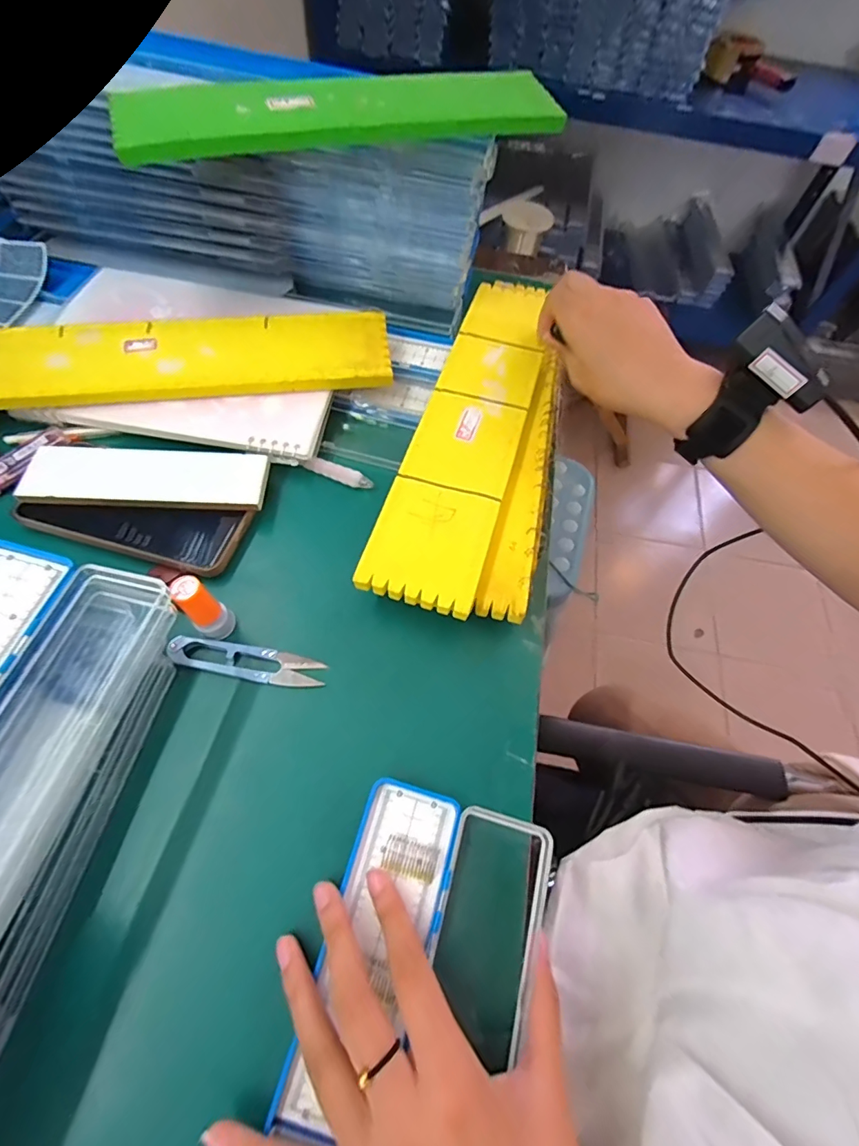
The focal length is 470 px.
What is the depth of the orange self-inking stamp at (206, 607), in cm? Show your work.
Edges: (173, 580), (229, 636)
True size ≈ 5.1 cm
Size in pixels = √((229 − 173)² + (636 − 580)²) = 79 px
Depth = focal length × true size ÷ size in pixels = 470 × 5.1 ÷ 79 = 30.3 cm
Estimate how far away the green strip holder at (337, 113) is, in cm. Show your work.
Edges: (110, 128), (552, 96)
True size ≈ 34.6 cm
Size in pixels = √((552 − 110)² + (128 − 96)²) = 443 px
Depth = focal length × true size ÷ size in pixels = 470 × 34.6 ÷ 443 = 36.7 cm
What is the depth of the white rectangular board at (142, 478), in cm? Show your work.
Edges: (23, 473), (267, 481)
True size ≈ 18.5 cm
Size in pixels = √((267 − 23)² + (481 − 473)²) = 244 px
Depth = focal length × true size ÷ size in pixels = 470 × 18.5 ÷ 244 = 35.6 cm
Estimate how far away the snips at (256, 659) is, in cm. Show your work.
Edges: (165, 652), (322, 681)
True size ≈ 10.6 cm
Size in pixels = √((322 − 165)² + (681 − 652)²) = 160 px
Depth = focal length × true size ÷ size in pixels = 470 × 10.6 ÷ 160 = 31.1 cm
